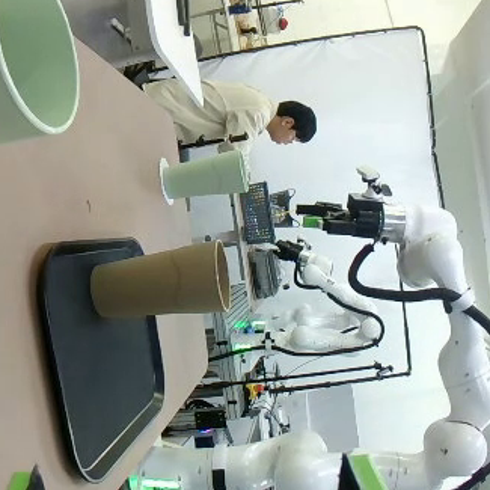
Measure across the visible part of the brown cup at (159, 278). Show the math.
Actual size ≈ 6.9 cm
Edges: (157, 254), (162, 314)
Apparent size = sqrt((162 - 157)^2 + (314 - 254)^2) = 60 px
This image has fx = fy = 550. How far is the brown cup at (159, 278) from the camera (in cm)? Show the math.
Distance from the camera = focal length * actual size / apparent size = 550 * 6.9 / 60 = 63.2 cm
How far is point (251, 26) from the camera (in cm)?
391.3
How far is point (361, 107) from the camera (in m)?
3.434
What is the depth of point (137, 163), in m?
0.929
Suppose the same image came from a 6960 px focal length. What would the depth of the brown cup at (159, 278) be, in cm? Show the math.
Distance from the camera = focal length * actual size / apparent size = 6960 * 6.9 / 60 = 800.4 cm
